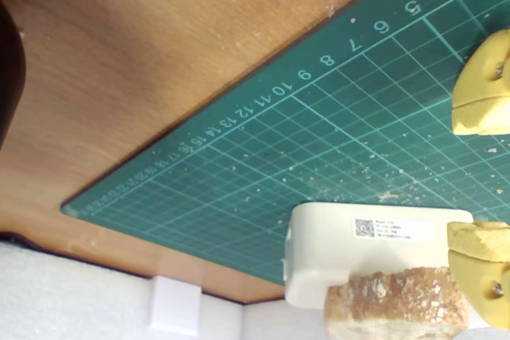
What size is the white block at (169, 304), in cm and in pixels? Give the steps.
Physical span ≈ 7.3 cm
Opposite edges: (150, 303), (200, 308)
Span in pixels = √((200 − 150)² + (308 − 303)²) = 50 px
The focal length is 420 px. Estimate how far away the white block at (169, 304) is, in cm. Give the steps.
Distance from the camera = focal length × physical span ÷ span in pixels = 420 × 7.3 ÷ 50 = 61.3 cm
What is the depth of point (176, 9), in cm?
19.3
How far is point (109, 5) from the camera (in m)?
0.195
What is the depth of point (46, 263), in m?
0.500
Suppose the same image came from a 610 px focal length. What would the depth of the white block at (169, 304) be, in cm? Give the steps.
Distance from the camera = focal length × physical span ÷ span in pixels = 610 × 7.3 ÷ 50 = 89.1 cm
